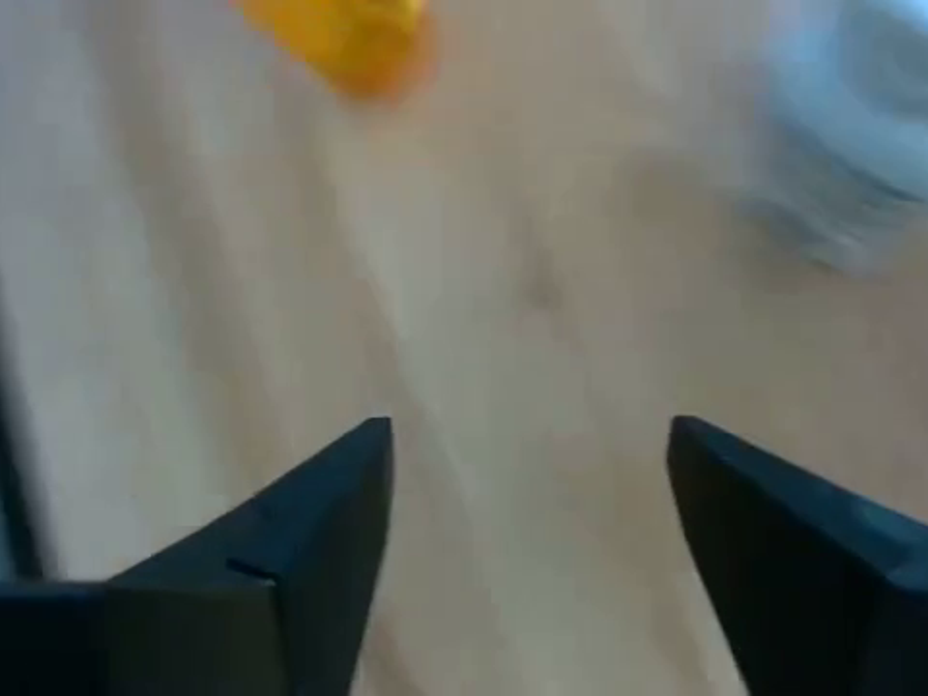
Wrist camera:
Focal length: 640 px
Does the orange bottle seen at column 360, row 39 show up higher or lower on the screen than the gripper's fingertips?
higher
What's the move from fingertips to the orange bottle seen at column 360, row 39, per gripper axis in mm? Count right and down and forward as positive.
-47, -75, 91
